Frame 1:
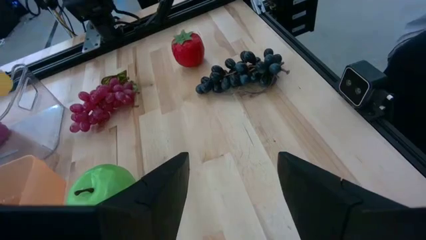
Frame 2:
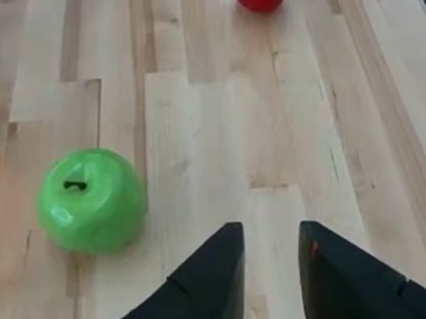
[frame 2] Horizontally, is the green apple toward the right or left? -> left
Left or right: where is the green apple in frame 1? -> left
